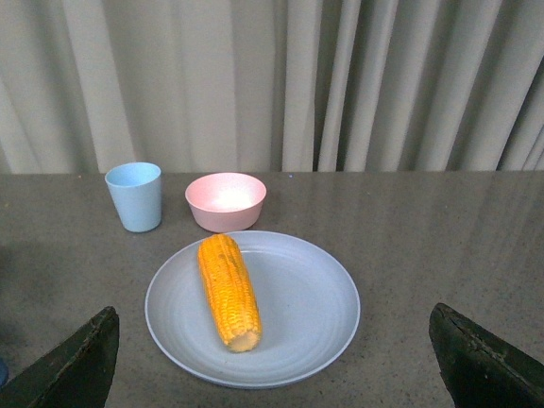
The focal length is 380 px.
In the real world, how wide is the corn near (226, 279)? 4.5 cm
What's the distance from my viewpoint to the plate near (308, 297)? 42.0 cm
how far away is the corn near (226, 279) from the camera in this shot 38.2 cm
